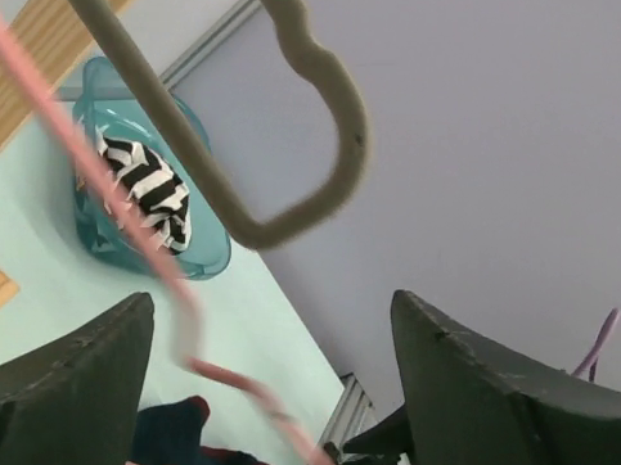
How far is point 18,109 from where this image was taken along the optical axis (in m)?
0.372

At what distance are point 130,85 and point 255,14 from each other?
86.0cm

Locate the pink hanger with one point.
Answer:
[73, 141]

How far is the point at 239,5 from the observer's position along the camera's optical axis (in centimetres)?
94.1

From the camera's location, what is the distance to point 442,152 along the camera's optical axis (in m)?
0.921

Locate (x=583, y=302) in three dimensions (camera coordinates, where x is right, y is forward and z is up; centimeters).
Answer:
(48.0, 91.2, -12.4)

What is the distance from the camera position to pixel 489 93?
875 millimetres

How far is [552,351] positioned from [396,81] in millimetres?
571

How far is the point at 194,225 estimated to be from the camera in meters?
0.835

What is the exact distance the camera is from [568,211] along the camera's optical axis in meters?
0.883

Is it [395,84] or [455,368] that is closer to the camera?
[455,368]

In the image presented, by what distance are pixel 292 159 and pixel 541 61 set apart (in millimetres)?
464

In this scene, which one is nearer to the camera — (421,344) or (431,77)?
(421,344)

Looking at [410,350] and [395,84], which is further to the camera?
[395,84]

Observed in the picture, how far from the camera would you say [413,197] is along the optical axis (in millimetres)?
956

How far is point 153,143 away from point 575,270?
2.590 feet

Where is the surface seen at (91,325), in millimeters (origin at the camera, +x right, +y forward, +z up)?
(-50, 110, -21)

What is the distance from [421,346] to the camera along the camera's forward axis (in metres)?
0.119
